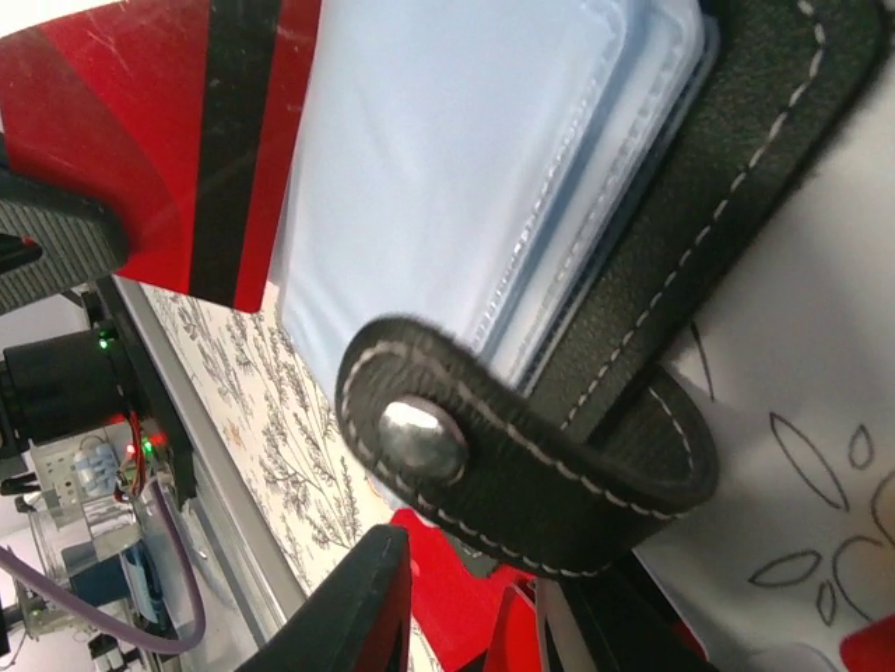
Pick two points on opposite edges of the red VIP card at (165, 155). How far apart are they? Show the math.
Physical span ~ 5.8 cm
Opposite edges: (9, 155), (291, 155)
Span in the image = 291 - 9 = 282 px
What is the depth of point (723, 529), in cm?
7.1
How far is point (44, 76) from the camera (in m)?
0.111
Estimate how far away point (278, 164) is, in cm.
12.0
